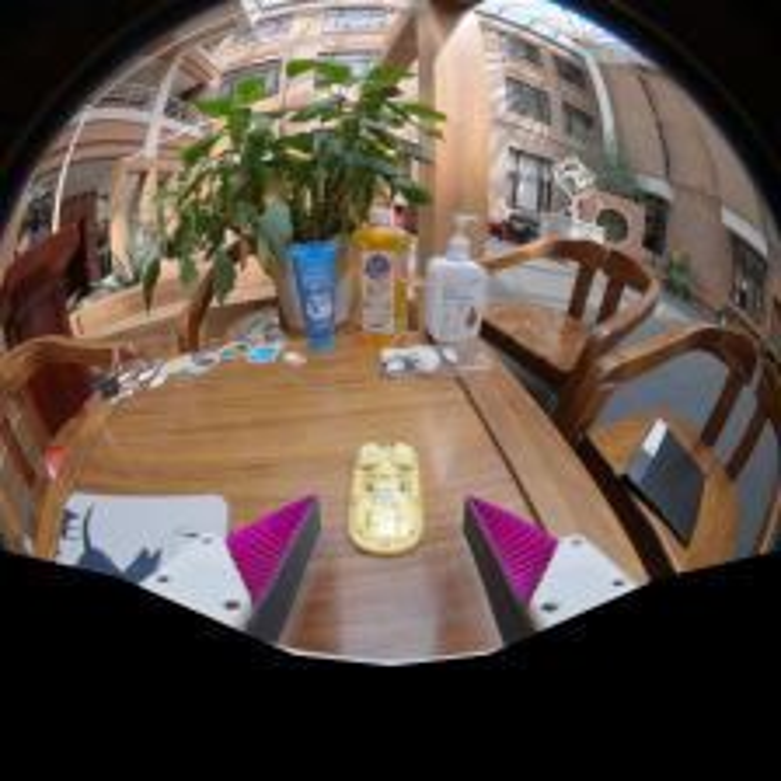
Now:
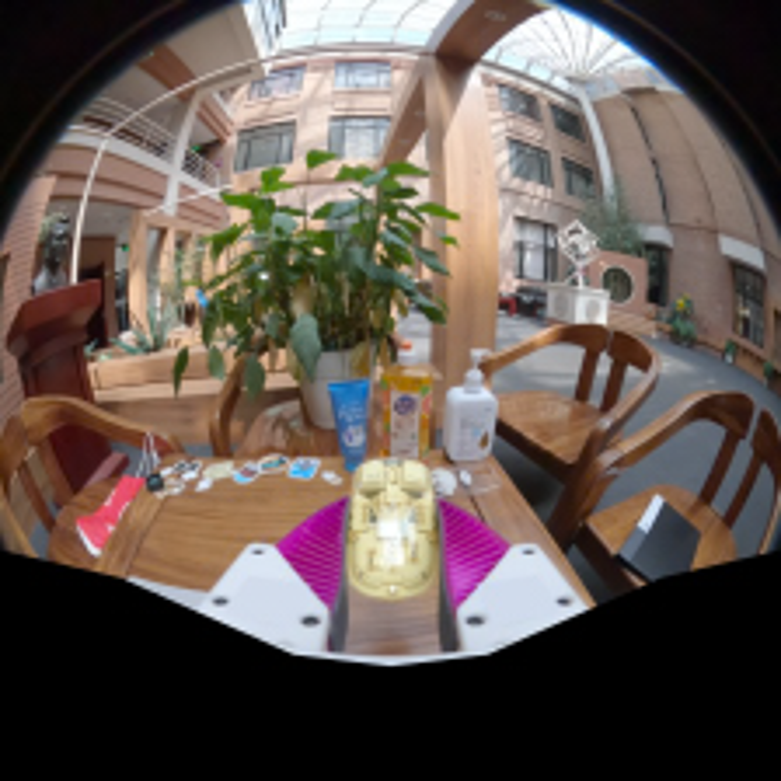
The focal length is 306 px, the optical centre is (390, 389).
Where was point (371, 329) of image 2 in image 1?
[349, 223]
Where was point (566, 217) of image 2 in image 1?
[563, 154]
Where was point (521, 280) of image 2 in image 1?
[513, 209]
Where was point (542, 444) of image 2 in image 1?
[534, 350]
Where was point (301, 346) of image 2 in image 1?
[271, 233]
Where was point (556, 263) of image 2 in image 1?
[550, 196]
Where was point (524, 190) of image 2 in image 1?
[520, 124]
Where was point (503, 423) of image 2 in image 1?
[492, 326]
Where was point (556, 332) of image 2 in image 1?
[549, 245]
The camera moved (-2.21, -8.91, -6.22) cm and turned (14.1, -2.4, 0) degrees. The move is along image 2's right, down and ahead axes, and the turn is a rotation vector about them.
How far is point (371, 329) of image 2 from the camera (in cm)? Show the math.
Match in image 1: (349, 223)
Lens distortion: too large to triangulate
Depth ≈ 93.6 cm
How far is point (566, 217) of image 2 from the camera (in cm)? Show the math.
Match in image 1: (563, 154)
Lens distortion: too large to triangulate
Depth ≈ 585.2 cm
